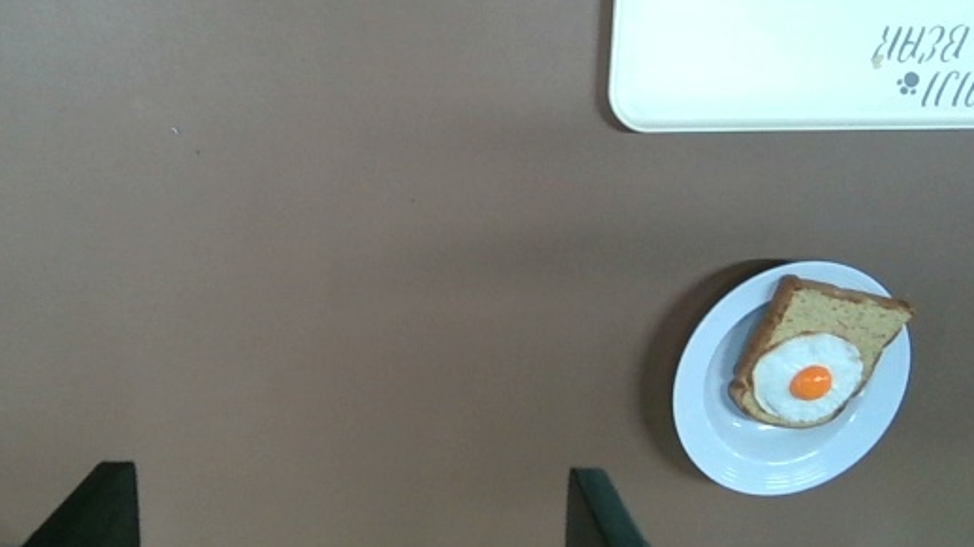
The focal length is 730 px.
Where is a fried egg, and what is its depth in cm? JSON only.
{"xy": [805, 378], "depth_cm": 61.7}
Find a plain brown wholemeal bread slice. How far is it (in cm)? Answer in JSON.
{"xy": [805, 307], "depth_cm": 59.4}
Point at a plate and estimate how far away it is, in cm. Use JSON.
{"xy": [753, 457], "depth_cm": 65.2}
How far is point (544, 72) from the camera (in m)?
0.573
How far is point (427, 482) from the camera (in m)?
0.647
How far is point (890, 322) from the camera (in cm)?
60.3
